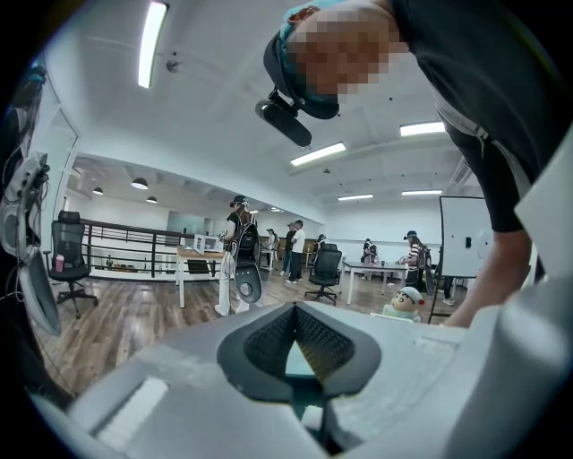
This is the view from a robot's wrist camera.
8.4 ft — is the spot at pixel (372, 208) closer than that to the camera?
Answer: no
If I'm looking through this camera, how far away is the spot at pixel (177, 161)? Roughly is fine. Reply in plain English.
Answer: The camera sees the spot at pixel (177, 161) at a depth of 6 ft.
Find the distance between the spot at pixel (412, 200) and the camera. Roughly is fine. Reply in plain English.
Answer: The spot at pixel (412, 200) appears at a camera distance of 13 ft.
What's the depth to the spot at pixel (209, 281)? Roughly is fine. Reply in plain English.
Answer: The camera's distance to the spot at pixel (209, 281) comes out to 8 ft.
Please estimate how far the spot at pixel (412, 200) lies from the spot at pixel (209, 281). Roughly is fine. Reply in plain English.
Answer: Measured point to point, the spot at pixel (412, 200) and the spot at pixel (209, 281) are 22 ft apart.
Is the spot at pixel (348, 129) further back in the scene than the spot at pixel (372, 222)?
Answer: no
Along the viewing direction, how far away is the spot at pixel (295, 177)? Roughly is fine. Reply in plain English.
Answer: The z-distance from the camera to the spot at pixel (295, 177) is 15 ft.
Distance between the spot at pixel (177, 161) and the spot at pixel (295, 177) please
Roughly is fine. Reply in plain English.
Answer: The vector from the spot at pixel (177, 161) to the spot at pixel (295, 177) has a length of 11 ft.
